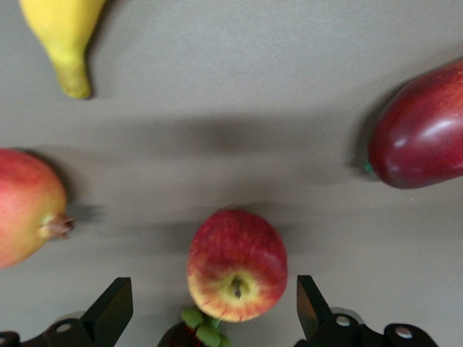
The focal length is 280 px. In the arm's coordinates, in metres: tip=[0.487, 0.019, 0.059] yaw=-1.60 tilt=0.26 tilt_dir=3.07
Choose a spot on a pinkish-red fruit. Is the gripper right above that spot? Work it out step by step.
Pinkish-red fruit: pixel (25, 206)
Spot straight below the gripper: (217, 269)
Gap right in the picture ≈ -0.117 m
Gap up in the picture ≈ 0.042 m
Picture right, in the arm's axes = (cos(yaw), sin(yaw)) = (cos(-1.60), sin(-1.60)) = (-0.029, -1.000)
Picture up, in the arm's axes = (-sin(yaw), cos(yaw)) = (1.000, -0.029)
Move = gap right × picture right + gap up × picture up = -0.117 × (-0.029, -1.000) + 0.042 × (1.000, -0.029) = (0.045, 0.116) m
Target = tip + move = (0.487, 0.019) + (0.045, 0.116) = (0.532, 0.135) m
Length of the move = √(0.045² + 0.116²) = 0.124 m
Lined up (within 0.02 m)? 0.124 ≥ 0.02, so no
